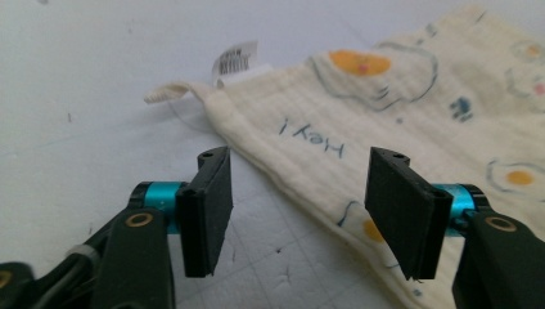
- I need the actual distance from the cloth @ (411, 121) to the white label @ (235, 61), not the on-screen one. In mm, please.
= 110
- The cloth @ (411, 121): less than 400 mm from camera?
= Yes.
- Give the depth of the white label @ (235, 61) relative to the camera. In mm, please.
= 167
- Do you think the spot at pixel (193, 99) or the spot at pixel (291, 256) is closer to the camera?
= spot at pixel (291, 256)
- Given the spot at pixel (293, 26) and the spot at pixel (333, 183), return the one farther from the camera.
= spot at pixel (293, 26)
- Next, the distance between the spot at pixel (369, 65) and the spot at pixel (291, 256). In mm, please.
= 126
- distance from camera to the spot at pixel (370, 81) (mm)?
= 166
